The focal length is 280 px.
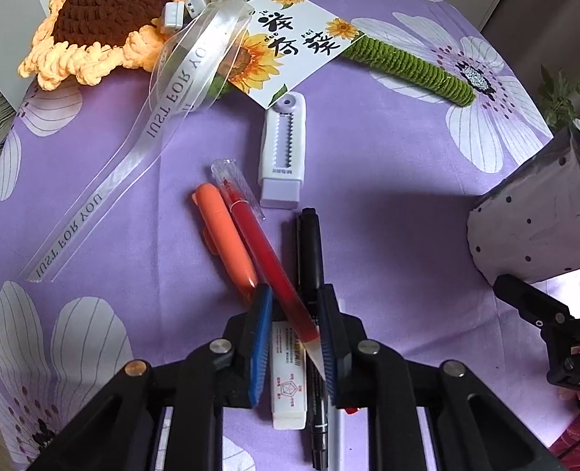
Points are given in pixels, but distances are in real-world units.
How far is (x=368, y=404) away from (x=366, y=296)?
7.8 cm

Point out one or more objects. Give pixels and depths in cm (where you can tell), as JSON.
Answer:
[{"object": "lilac correction tape", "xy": [283, 148], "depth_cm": 14.8}, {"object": "pouch", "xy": [540, 216], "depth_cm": 9.4}, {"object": "card", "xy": [292, 42], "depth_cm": 15.9}, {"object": "crochet sunflower", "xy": [114, 15], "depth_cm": 12.8}, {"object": "black marker", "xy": [311, 244], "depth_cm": 13.7}, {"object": "clear pen", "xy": [336, 450]}]

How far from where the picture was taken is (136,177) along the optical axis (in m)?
0.149

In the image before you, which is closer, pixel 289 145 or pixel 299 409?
pixel 299 409

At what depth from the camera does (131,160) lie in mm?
151

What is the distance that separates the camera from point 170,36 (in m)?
0.155

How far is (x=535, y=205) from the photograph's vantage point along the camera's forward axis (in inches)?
3.81

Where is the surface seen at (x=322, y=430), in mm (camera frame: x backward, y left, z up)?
(-111, -15, -94)

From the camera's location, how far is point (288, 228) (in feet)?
0.484

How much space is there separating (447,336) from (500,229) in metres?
0.068

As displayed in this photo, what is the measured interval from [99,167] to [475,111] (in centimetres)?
30.4

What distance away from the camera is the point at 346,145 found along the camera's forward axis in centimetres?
16.8

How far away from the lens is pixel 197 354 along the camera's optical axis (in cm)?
7.4

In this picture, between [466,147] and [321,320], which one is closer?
[321,320]

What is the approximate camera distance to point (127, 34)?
0.144m

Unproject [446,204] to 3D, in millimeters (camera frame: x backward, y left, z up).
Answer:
(-161, -101, 19)

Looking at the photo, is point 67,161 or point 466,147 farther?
point 466,147

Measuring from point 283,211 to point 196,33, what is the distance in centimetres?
11.4
